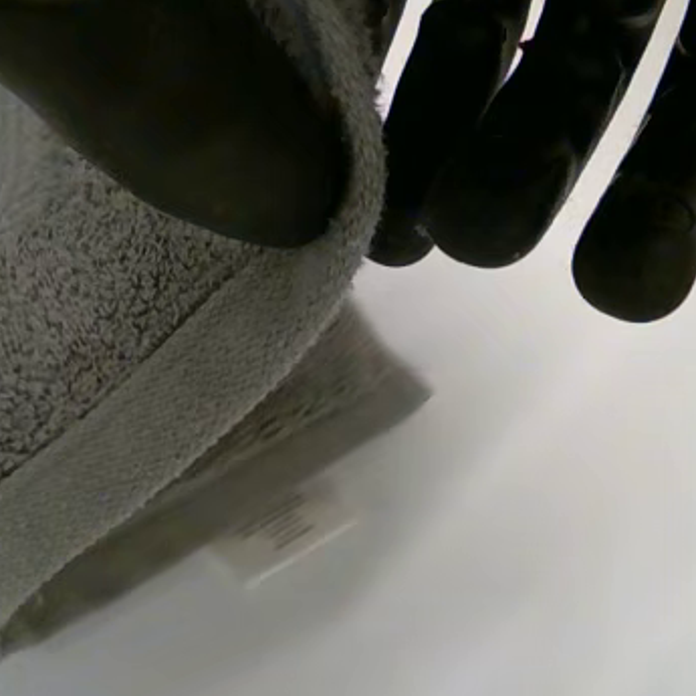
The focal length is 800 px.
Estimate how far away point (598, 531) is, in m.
0.309
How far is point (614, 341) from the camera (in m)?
0.361
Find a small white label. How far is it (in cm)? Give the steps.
Position in the image: (301, 517)
Endpoints: (226, 563), (337, 497)
Size in pixels = sqrt((337 - 226)^2 + (563 - 497)^2) = 129 px
True size: about 4.2 cm
Depth = focal length * true size / size in pixels = 800 * 4.2 / 129 = 26.0 cm
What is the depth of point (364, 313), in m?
0.301
